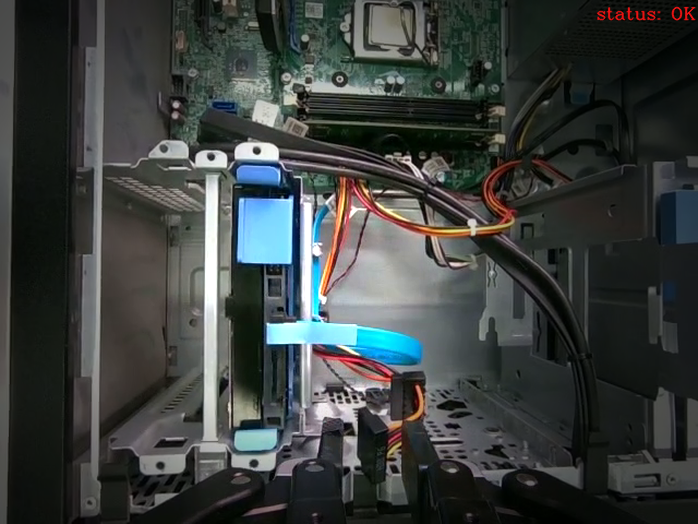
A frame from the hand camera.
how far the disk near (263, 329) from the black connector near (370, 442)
About 6.1 cm apart.

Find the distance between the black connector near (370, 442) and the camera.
Roughly 15.9 cm from the viewpoint.

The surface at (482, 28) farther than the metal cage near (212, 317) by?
15.8 cm, approximately.

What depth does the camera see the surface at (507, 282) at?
Maybe 28.5 cm.

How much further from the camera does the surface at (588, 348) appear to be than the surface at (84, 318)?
Estimated 5.3 cm.

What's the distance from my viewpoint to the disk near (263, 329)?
The depth is 17.6 cm.

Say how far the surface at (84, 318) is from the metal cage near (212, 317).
4.5 cm

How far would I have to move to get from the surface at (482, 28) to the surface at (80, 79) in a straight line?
Just about 29.1 cm.

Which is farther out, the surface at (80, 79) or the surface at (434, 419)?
That would be the surface at (434, 419).

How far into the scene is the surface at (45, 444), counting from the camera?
Roughly 14.8 cm.

